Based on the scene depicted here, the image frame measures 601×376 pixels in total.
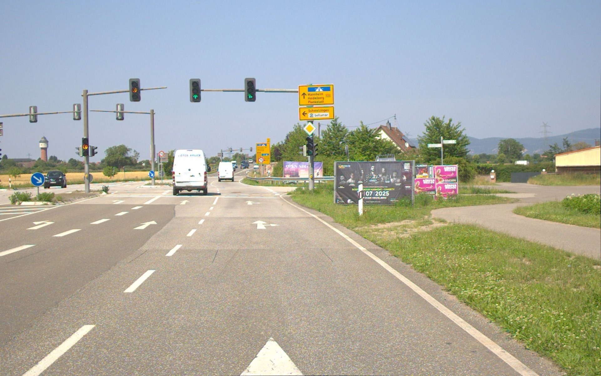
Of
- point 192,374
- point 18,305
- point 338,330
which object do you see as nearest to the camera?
point 192,374

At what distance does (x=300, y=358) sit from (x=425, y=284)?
19.5ft

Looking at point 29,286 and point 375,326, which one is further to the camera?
point 29,286

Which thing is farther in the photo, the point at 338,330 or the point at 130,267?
the point at 130,267

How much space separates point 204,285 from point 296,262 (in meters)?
3.79

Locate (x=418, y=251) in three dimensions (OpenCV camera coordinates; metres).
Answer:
(2.12, 1.19, 19.02)

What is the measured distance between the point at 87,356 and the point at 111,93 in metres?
58.4

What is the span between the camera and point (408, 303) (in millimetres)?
12320

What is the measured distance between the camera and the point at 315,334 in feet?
32.5

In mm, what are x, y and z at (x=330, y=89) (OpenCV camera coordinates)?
(1855, -5513, 63090)

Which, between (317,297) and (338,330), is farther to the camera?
(317,297)

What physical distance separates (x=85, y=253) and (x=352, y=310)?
9320 mm

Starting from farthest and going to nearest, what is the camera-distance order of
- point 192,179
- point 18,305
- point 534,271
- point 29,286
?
point 192,179
point 534,271
point 29,286
point 18,305

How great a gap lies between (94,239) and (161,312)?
1299 cm

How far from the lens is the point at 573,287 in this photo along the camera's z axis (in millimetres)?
13057

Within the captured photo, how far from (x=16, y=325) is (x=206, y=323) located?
187cm

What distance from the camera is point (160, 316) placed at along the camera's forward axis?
11172 mm

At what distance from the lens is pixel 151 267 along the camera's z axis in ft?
55.8

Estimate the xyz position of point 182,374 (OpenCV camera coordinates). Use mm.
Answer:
(-860, 1406, 7979)

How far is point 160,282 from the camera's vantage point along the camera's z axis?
48.9ft

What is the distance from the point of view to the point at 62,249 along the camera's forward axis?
20637 millimetres

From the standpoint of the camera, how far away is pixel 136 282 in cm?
1467

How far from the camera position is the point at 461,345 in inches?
366
